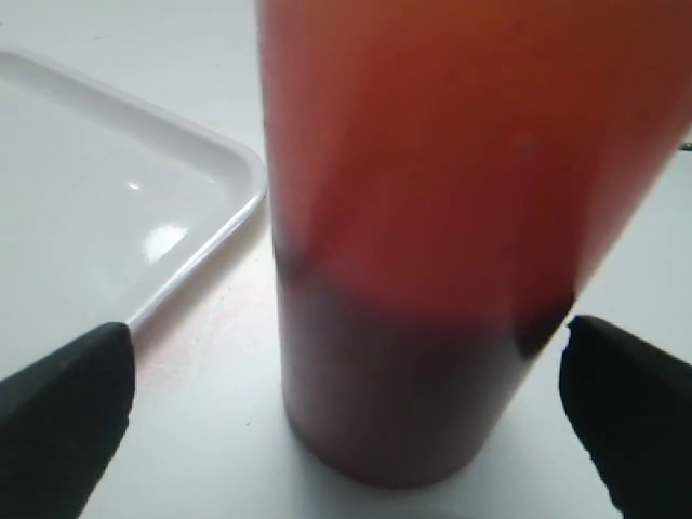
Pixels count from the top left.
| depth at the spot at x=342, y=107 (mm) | 64 |
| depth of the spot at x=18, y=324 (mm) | 178 |
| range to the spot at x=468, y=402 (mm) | 110 |
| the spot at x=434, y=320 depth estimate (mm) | 85 |
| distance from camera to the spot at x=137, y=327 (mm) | 179 |
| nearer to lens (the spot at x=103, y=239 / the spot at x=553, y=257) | spot at x=553, y=257 |
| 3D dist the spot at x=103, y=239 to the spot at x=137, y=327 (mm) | 44 |
